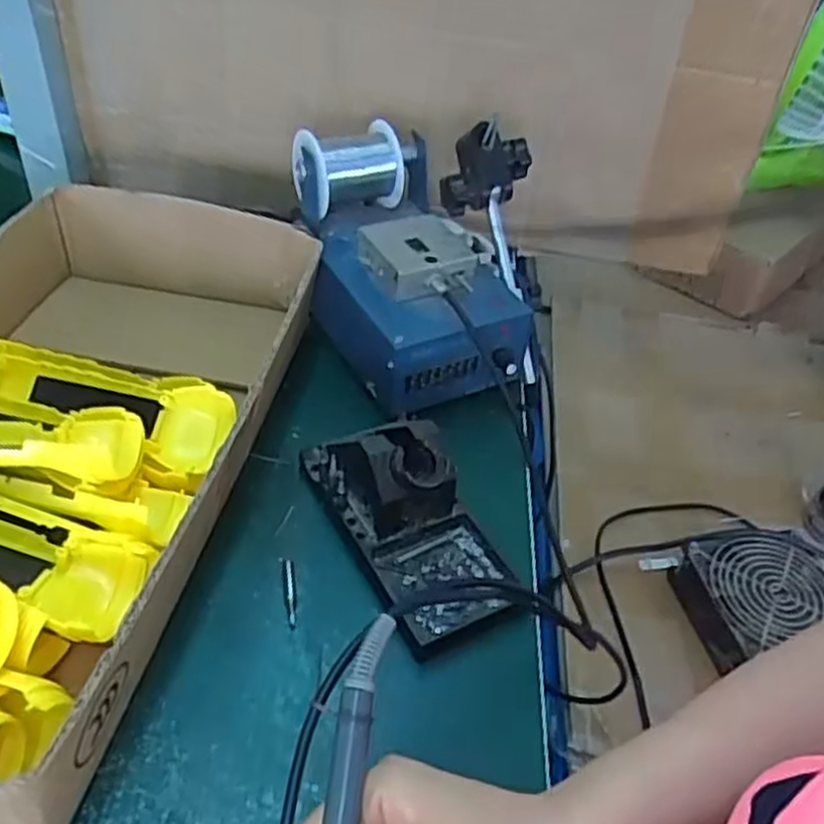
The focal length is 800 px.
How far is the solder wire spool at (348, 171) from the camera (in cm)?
62.1
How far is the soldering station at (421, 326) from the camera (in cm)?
59.1
